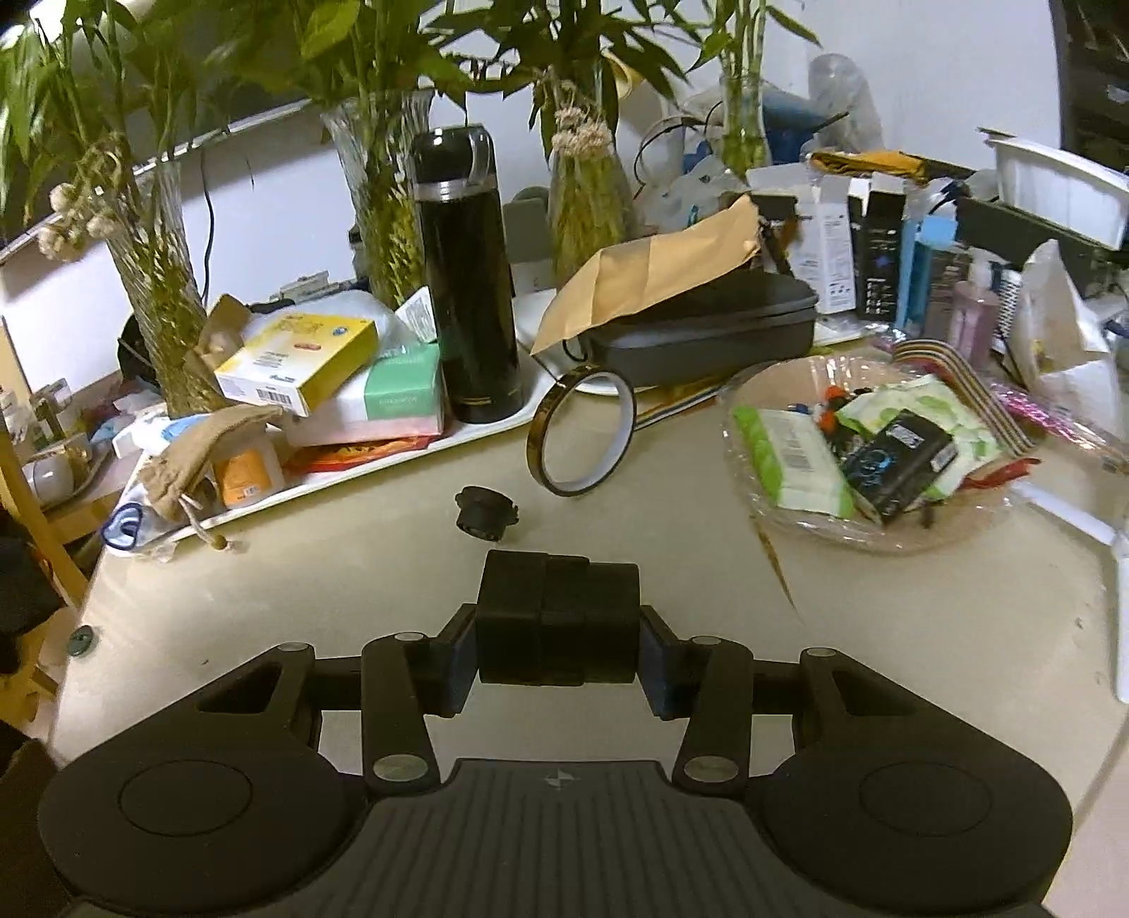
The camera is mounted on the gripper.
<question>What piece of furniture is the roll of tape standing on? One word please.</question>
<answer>Table</answer>
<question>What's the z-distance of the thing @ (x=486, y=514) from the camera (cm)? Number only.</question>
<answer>31.1</answer>
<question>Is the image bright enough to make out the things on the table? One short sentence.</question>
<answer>Yes, it's lit well enough to make them out.</answer>
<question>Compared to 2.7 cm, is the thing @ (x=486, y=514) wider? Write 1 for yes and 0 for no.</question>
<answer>1</answer>
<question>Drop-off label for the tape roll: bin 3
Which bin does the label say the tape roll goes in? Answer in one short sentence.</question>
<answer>The tape roll goes in bin 3.</answer>
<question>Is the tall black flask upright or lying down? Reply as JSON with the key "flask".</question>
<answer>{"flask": "upright"}</answer>
